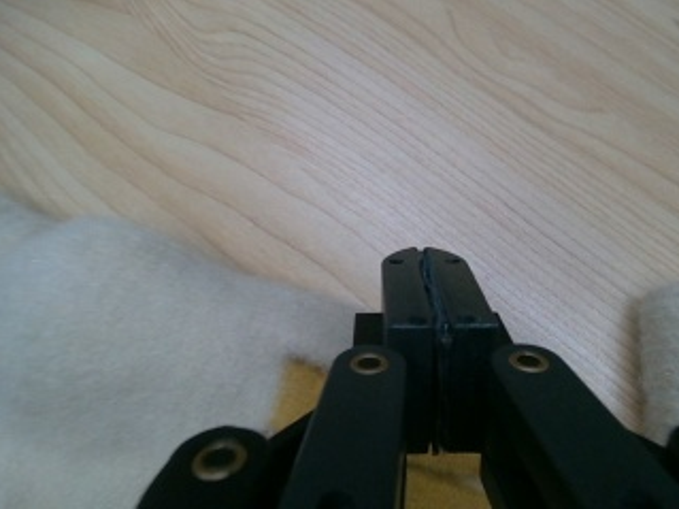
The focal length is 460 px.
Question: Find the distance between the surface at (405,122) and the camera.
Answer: About 169 mm.

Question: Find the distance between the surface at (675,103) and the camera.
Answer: About 161 mm.

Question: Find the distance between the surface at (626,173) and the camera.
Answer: About 151 mm.

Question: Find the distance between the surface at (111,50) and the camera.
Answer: About 198 mm.

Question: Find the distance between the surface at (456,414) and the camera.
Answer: About 76 mm.

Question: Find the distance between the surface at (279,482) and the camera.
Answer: About 60 mm.

